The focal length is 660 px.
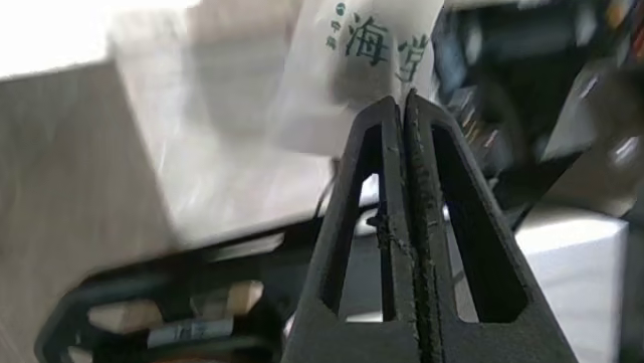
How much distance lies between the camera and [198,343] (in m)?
0.303

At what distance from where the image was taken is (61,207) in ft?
2.754

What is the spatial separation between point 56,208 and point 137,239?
27.0 cm

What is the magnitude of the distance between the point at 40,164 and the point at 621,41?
0.772 meters

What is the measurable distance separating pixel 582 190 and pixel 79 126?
776 mm

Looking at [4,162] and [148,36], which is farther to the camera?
[4,162]

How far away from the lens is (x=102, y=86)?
1017 millimetres

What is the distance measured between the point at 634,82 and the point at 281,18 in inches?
11.84

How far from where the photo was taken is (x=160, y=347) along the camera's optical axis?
1.006ft

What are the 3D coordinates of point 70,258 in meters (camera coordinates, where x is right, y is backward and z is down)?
(-0.321, -0.849, 0.098)

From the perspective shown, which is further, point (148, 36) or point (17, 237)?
point (17, 237)

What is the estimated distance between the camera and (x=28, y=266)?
74.8cm

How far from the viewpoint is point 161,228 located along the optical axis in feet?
3.952

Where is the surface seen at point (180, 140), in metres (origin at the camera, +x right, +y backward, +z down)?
(-0.249, -1.155, -0.074)

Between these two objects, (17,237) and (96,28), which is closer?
(96,28)

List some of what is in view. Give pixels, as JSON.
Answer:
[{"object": "translucent white packet", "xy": [377, 15]}]

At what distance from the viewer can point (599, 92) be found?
39.5 cm

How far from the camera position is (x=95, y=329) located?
31.8 centimetres
